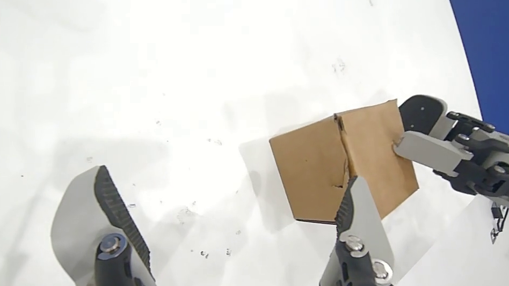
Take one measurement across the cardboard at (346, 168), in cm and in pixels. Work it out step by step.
Physical size ≈ 9.9 cm
Edges: (283, 184), (397, 156)
Size in pixels = √((397 − 283)² + (184 − 156)²) = 117 px
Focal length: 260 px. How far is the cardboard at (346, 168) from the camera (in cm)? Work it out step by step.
Depth = focal length × physical size ÷ size in pixels = 260 × 9.9 ÷ 117 = 22.0 cm
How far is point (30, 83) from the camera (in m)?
0.154
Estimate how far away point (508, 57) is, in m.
0.702
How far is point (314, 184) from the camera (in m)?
0.214
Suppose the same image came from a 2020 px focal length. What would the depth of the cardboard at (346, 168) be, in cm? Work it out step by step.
Depth = focal length × physical size ÷ size in pixels = 2020 × 9.9 ÷ 117 = 170.9 cm
